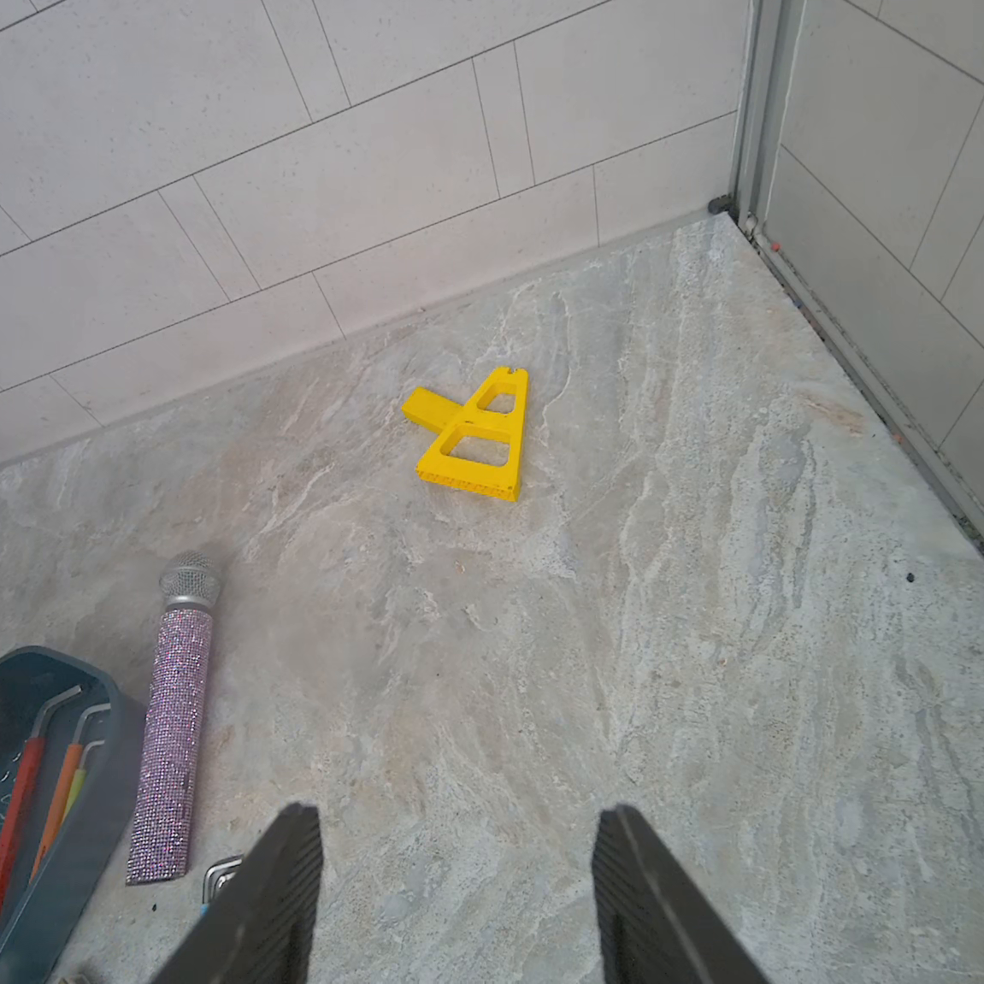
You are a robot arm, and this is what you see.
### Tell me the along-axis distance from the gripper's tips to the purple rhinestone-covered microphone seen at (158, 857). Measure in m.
0.186 m

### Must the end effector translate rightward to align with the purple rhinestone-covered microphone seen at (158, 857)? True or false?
False

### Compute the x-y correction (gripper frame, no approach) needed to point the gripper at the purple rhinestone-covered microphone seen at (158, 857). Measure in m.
Left by 0.209 m / down by 0.296 m

